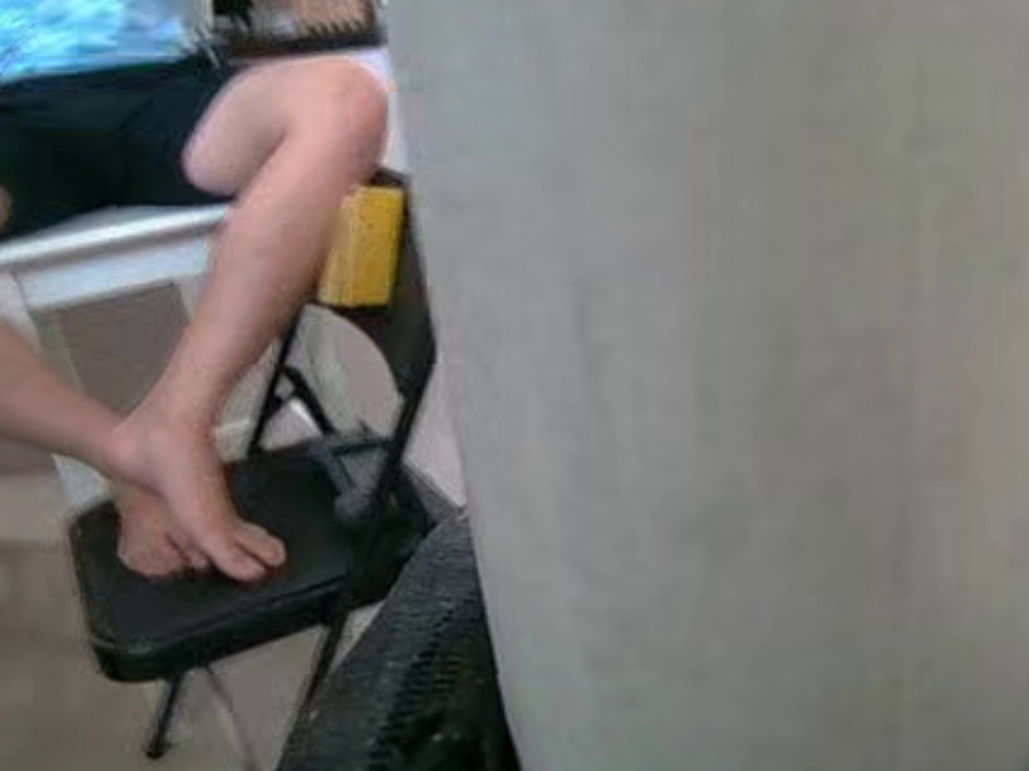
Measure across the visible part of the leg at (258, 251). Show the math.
Physical size: about 47.3 cm
Opposite edges: (190, 533), (305, 62)
Apparent size = sqrt((305 - 190)^2 + (533 - 62)^2) = 485 px
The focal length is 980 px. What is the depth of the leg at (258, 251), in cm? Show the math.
Depth = focal length * physical size / apparent size = 980 * 47.3 / 485 = 95.6 cm
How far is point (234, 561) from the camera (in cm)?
85.0
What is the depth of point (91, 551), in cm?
90.2
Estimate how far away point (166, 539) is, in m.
0.875
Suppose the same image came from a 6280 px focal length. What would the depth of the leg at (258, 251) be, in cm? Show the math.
Depth = focal length * physical size / apparent size = 6280 * 47.3 / 485 = 612.5 cm
